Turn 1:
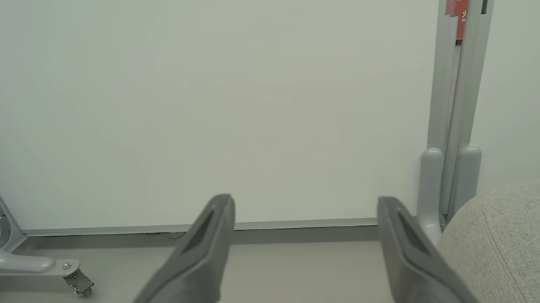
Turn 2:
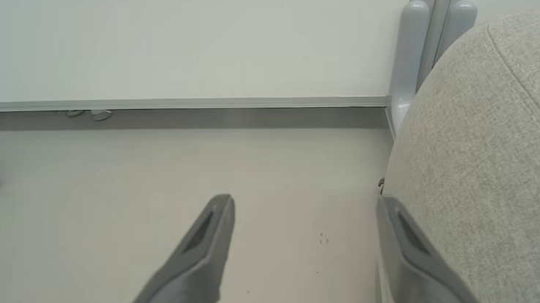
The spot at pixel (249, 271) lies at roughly 460 millimetres from the camera.
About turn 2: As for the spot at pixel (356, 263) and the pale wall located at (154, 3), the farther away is the pale wall located at (154, 3).
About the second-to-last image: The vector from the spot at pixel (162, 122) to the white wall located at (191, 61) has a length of 134 millimetres.
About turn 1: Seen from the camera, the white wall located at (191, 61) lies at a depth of 639 millimetres.
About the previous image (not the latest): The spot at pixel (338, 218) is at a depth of 742 millimetres.
